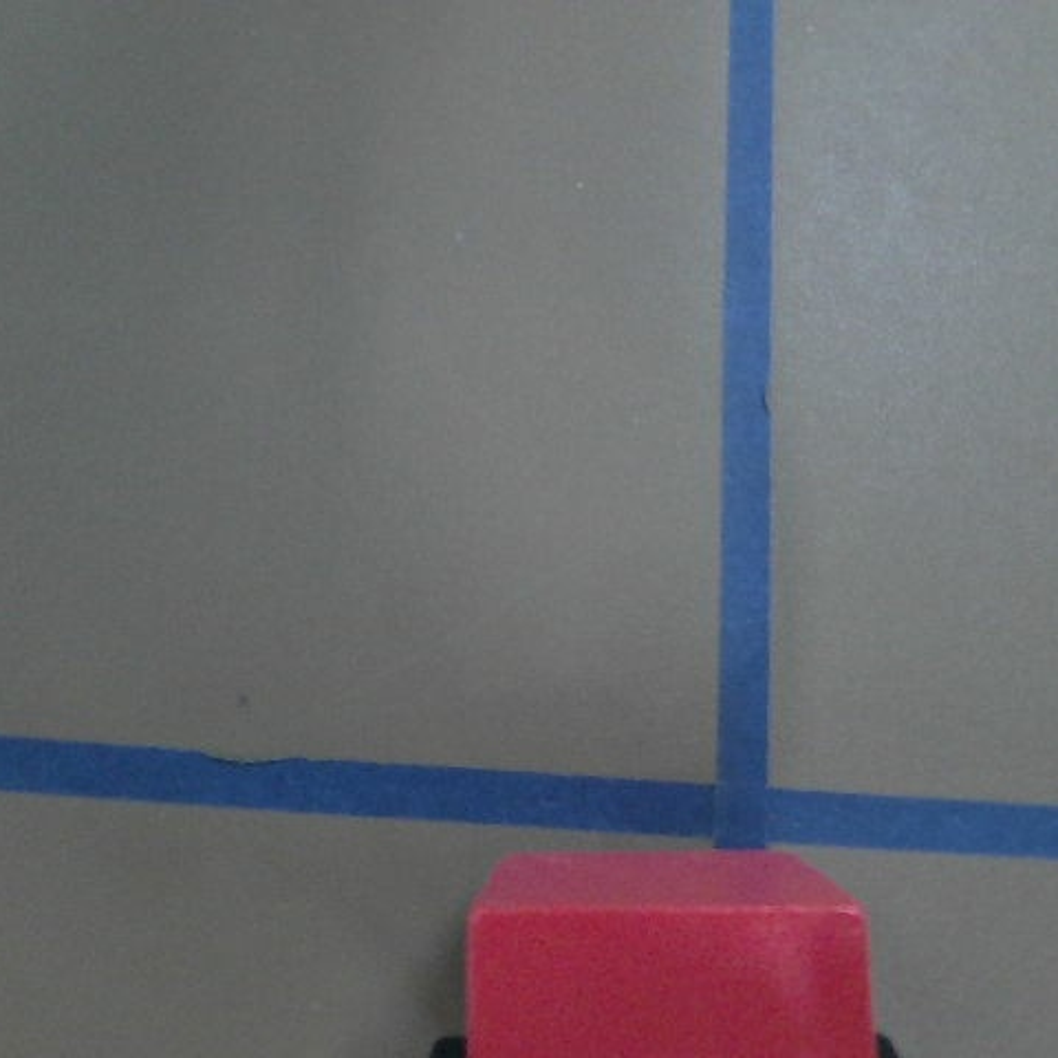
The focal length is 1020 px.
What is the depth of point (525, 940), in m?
0.137
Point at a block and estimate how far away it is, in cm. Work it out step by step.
Position in the image: (600, 953)
Opposite edges: (468, 954), (867, 954)
Span in the image = 867 - 468 = 399 px
Physical span ≈ 5.4 cm
Distance = focal length * physical span / span in the image = 1020 * 5.4 / 399 = 13.8 cm
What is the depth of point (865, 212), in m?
0.224
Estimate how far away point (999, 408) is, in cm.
21.5
